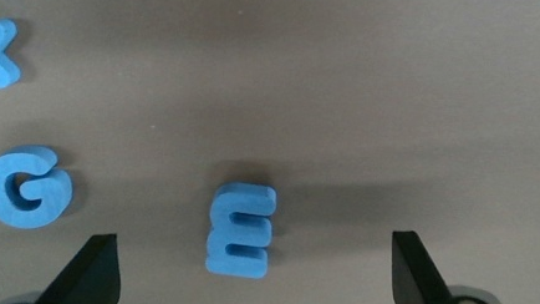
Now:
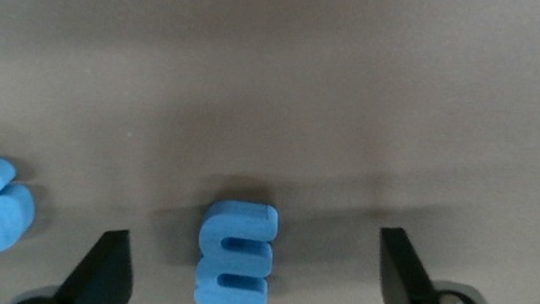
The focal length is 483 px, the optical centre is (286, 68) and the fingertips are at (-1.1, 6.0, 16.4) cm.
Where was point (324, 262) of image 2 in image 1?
[316, 233]
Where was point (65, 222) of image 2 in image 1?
[98, 201]
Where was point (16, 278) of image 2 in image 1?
[55, 251]
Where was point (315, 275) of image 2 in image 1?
[309, 245]
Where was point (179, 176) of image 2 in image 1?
[194, 161]
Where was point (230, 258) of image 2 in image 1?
[236, 230]
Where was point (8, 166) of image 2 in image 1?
[51, 153]
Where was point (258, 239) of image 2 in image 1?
[260, 214]
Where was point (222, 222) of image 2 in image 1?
[229, 199]
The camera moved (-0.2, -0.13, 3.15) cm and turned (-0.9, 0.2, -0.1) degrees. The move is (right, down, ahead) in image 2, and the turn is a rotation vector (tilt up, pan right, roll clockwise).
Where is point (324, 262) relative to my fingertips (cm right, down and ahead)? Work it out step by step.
Match in image 1: (316, 233)
Lens distortion: small
Corrected for the turn = (316, 233) rotated by (0.9, -0.2, 0.1) degrees = (314, 225)
Disparity in y = 225 − 262 = -37 px
Pixels from centre = 225 − 68 = 157 px
Depth = (focal length × move down − pixels from centre × move ahead) ÷ disparity = (483 × (-0.13) − 157 × 3.15) ÷ (-37) = (-62.79 − 494.55) ÷ (-37) = -557.34 ÷ (-37) = 15.1 cm
Right of the camera = (x − centre x) × depth ÷ focal length = (324 − 286) × 15.1 ÷ 483 = 1.2 cm
Down from the camera = (y − centre y) × depth ÷ focal length = (262 − 68) × 15.1 ÷ 483 = 6.1 cm
Offset = (right, down, depth) − fingertips = (1.2, 6.1, 15.1) − (-1.1, 6.0, 16.4) = (2.3, 0.1, -1.3) cm
If I closed now, would that point be between the fingertips? maybe
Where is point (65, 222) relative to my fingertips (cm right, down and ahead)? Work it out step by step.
Match in image 1: (98, 201)
Lens distortion: small
Corrected for the turn = (98, 201) rotated by (0.9, -0.2, 0.1) degrees = (97, 193)
Disparity in x = 97 − 65 = 32 px
Pixels from centre = 97 − 286 = -189 px
Depth = (focal length × move right − pixels from centre × move ahead) ÷ disparity = (483 × (-0.2) − (-189) × 3.15) ÷ 32 = (-96.6 − (-595.35)) ÷ 32 = 498.75 ÷ 32 = 15.6 cm
Right of the camera = (x − centre x) × depth ÷ focal length = (65 − 286) × 15.6 ÷ 483 = -7.1 cm
Down from the camera = (y − centre y) × depth ÷ focal length = (222 − 68) × 15.6 ÷ 483 = 5.0 cm
Offset = (right, down, depth) − fingertips = (-7.1, 5.0, 15.6) − (-1.1, 6.0, 16.4) = (-6.0, -1.0, -0.8) cm
If I closed now, would that point be between the fingertips? no
